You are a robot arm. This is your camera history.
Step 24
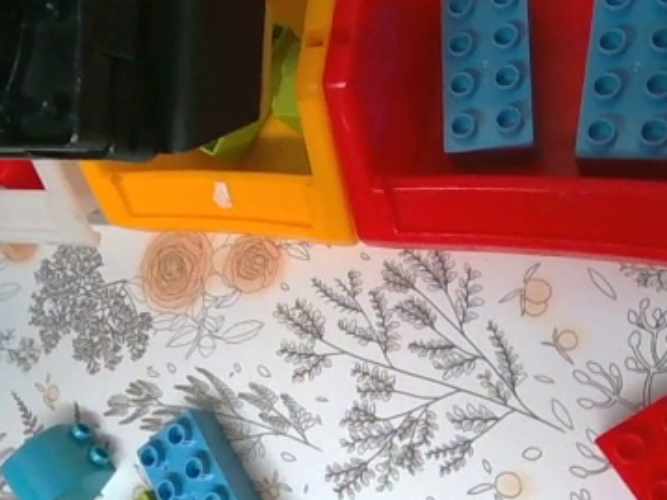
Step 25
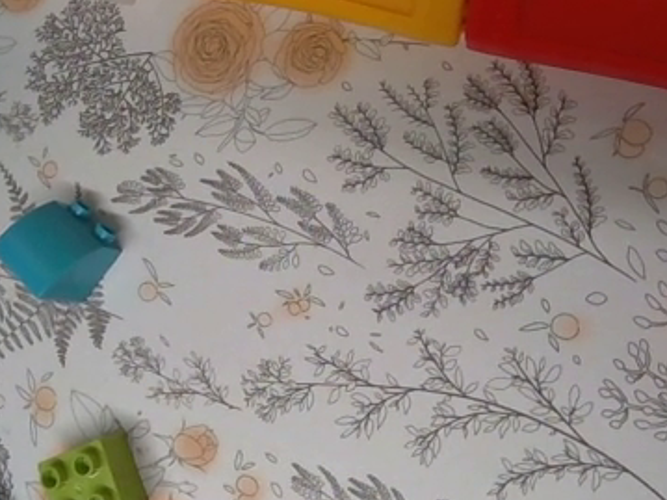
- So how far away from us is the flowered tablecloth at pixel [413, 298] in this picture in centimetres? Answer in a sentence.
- From the viewpoint of this photo, the flowered tablecloth at pixel [413, 298] is 26.7 centimetres away.
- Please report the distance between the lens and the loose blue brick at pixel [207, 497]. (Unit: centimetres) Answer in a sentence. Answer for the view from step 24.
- The z-distance from the camera to the loose blue brick at pixel [207, 497] is 27.6 centimetres.
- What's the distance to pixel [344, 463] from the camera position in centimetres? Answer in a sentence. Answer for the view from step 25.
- Relative to the camera, pixel [344, 463] sits at a depth of 26.7 centimetres.
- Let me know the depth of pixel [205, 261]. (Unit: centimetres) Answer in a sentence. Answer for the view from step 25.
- Relative to the camera, pixel [205, 261] sits at a depth of 28.9 centimetres.
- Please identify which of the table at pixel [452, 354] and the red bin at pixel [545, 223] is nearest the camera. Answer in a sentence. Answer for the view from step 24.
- Between the red bin at pixel [545, 223] and the table at pixel [452, 354], the nearer to the camera turns out to be the red bin.
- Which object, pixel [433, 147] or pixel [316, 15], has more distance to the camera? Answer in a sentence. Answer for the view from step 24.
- Of pixel [433, 147] and pixel [316, 15], the more remote from the camera is pixel [433, 147].
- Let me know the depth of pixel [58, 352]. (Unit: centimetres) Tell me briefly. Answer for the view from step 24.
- Pixel [58, 352] sits 35.2 centimetres from the camera.
